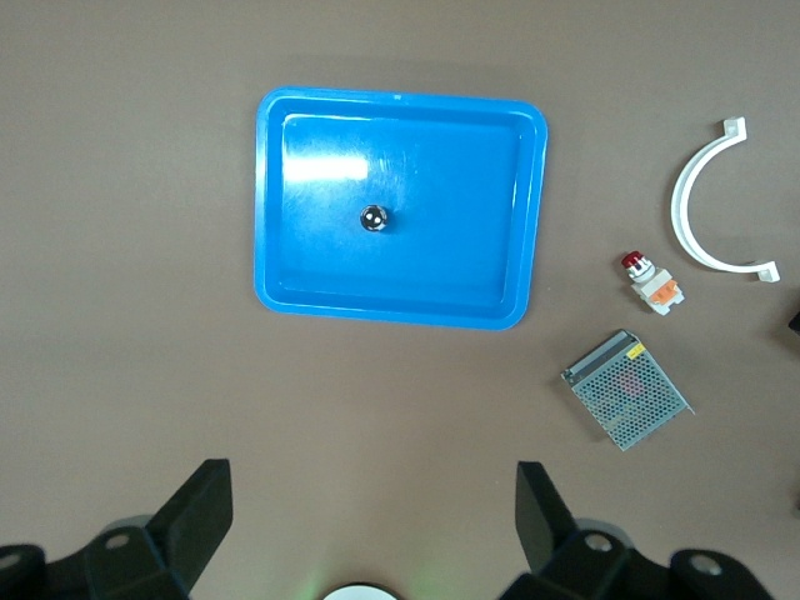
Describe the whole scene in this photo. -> A blue rectangular tray with a small, round, dark and shiny object in it sits on a plain grey-brown surface. To its right are a white curved piece, a small white part with a red top and an orange section, and a perforated metal box. Black gripper fingers show at the bottom edge.
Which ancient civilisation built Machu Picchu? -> The Inca
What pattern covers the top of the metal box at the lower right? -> A grid of small holes
Compute the distance along the gripper's forward axis from the finger tips to the point at pixel x=375, y=220. -> 39.7 cm
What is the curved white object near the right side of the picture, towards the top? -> A C-shaped handle or bracket
